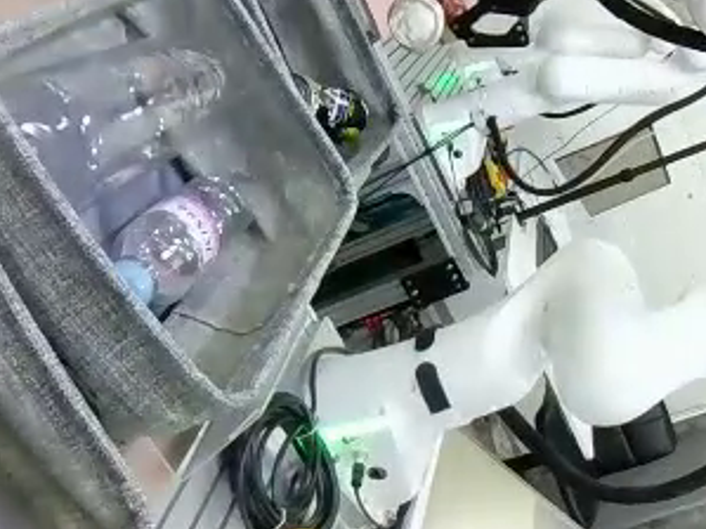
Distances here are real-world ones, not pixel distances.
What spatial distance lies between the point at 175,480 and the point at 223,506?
27.7 cm

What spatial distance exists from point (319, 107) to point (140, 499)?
0.561 meters

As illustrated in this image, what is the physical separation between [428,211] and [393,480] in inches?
40.59

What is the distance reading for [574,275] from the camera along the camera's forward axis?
2.856ft

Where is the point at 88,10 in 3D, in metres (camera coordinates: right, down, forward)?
(-0.153, -0.145, 0.459)

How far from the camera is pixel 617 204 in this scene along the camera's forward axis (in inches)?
136.76

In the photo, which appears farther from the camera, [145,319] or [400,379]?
[400,379]

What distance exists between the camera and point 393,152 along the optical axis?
6.126 ft

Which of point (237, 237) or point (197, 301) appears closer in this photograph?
point (197, 301)

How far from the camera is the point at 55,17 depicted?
41.9 centimetres

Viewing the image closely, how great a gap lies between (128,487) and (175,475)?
0.160 metres

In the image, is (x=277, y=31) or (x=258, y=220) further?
(x=277, y=31)

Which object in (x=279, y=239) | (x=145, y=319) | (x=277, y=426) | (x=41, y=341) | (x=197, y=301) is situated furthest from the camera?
(x=277, y=426)

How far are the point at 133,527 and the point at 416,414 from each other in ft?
1.974

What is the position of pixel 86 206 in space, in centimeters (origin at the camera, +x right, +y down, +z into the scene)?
(-16.4, -3.7, 50.5)

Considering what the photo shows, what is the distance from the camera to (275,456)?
85.0cm

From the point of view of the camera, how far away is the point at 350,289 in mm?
2097

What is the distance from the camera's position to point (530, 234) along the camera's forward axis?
2.343 m

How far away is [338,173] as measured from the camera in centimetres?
63.3

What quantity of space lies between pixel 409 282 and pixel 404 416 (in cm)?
108.9

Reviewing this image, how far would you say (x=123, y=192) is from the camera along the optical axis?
21.98 inches

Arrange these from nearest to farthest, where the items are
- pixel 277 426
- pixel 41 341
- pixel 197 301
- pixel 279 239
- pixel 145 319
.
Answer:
pixel 41 341, pixel 145 319, pixel 197 301, pixel 279 239, pixel 277 426

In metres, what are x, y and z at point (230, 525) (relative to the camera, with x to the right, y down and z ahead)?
(-0.120, 0.240, 0.767)
